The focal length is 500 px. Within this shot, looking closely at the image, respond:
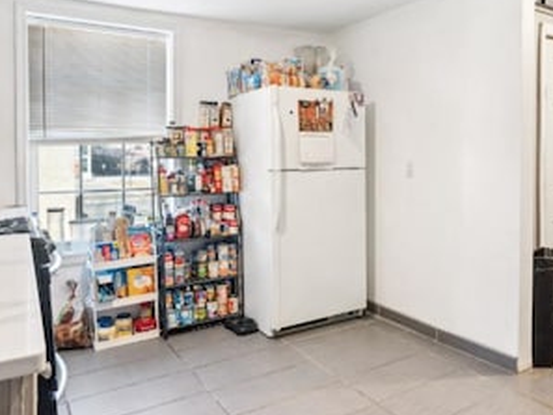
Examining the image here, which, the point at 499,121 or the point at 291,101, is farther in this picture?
the point at 291,101

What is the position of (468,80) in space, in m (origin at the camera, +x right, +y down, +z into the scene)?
(1.20, -0.79, 2.92)

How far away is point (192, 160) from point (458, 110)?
1967mm

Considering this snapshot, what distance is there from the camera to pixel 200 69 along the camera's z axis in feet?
12.9

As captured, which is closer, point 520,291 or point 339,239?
point 520,291

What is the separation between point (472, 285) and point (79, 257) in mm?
2698

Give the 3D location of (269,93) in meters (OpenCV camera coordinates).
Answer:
(-0.03, -0.79, 3.41)

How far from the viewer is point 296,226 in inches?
140

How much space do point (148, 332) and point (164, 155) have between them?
123 cm

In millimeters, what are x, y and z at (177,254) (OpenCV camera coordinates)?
(-678, 317, 3824)

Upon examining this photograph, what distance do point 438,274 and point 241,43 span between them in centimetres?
238

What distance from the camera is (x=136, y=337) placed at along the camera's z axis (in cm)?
368

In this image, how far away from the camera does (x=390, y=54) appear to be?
3565mm

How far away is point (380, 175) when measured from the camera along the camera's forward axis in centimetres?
379

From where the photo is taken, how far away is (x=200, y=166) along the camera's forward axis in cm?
386

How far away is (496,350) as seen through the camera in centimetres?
286

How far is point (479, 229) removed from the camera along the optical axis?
2926 mm

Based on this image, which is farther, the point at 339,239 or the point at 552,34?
the point at 339,239

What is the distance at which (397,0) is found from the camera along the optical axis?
3.30m

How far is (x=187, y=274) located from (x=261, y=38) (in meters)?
1.98

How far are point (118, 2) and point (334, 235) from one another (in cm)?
223
